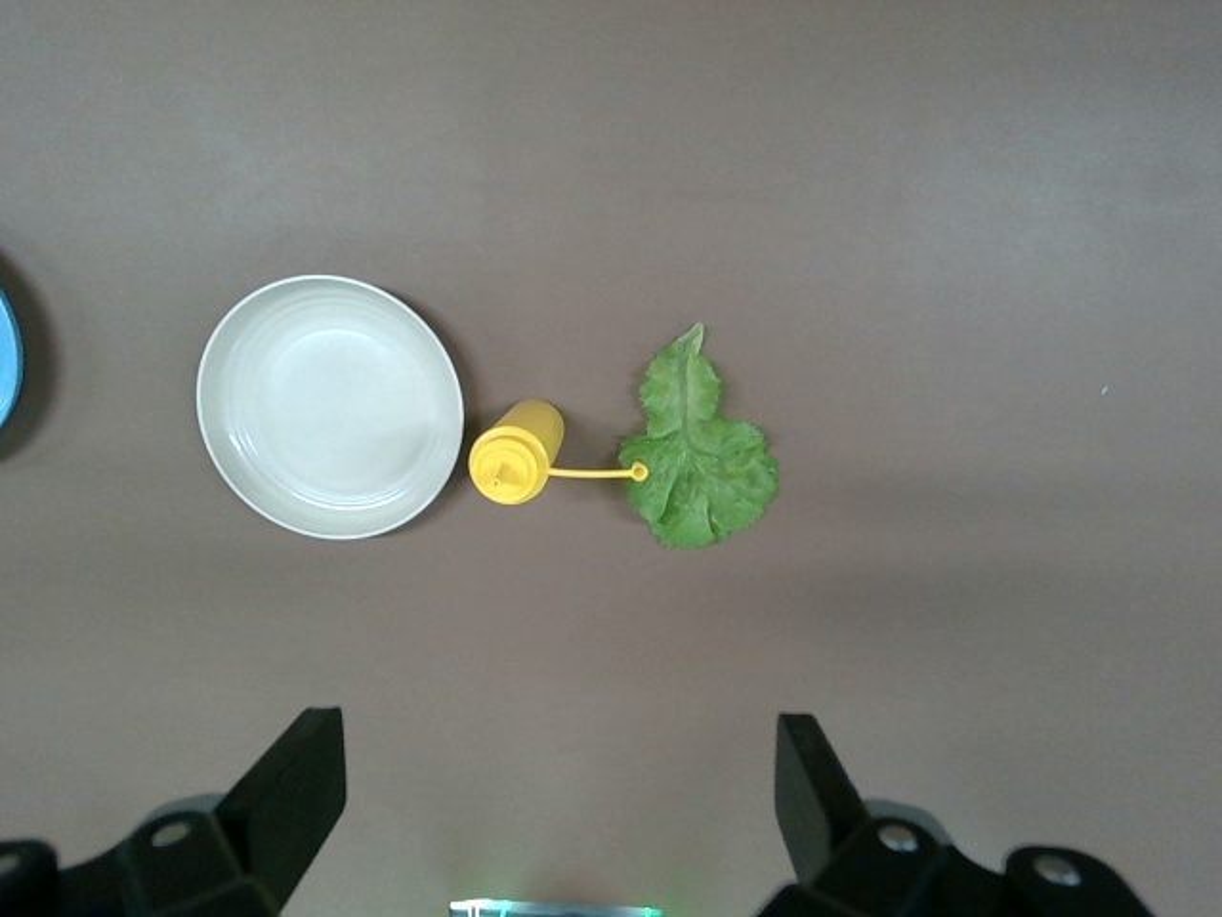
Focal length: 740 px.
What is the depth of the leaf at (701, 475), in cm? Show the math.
Physical size ≈ 14.1 cm
Edge pixels: (646, 376), (733, 531)
Apparent size = √((733 − 646)² + (531 − 376)²) = 178 px
Distance from the camera = focal length × physical size ÷ apparent size = 740 × 14.1 ÷ 178 = 58.6 cm
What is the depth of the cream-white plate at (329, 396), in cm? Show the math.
Physical size ≈ 19.6 cm
Edge pixels: (197, 406), (461, 406)
Apparent size = 461 − 197 = 264 px
Distance from the camera = focal length × physical size ÷ apparent size = 740 × 19.6 ÷ 264 = 54.9 cm
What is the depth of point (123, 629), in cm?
61.2
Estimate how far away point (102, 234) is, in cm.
54.2
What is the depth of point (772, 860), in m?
0.662
